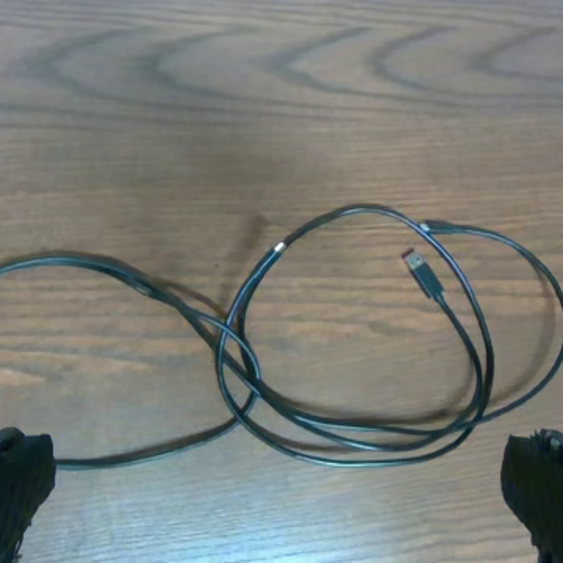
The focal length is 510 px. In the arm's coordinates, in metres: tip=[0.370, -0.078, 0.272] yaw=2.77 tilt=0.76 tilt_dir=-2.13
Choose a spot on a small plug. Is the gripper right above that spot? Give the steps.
Small plug: at (421, 271)
Spot straight below the gripper: (207, 440)
Error right in the picture ≈ 0.166 m
Error up in the picture ≈ 0.133 m
Picture right, in the arm's axes = (cos(yaw), sin(yaw)) = (cos(2.77), sin(2.77)) = (-0.932, 0.363)
Picture up, in the arm's axes = (-sin(yaw), cos(yaw)) = (-0.363, -0.932)
Move = error right * picture right + error up * picture up = 0.166 * (-0.932, 0.363) + 0.133 * (-0.363, -0.932) = (-0.203, -0.064) m
Target = tip + move = (0.370, -0.078) + (-0.203, -0.064) = (0.167, -0.142) m
Length of the move = sqrt((-0.203)^2 + (-0.064)^2) = 0.213 m
Lined up (within 0.02 m)? 0.213 >= 0.02, so no
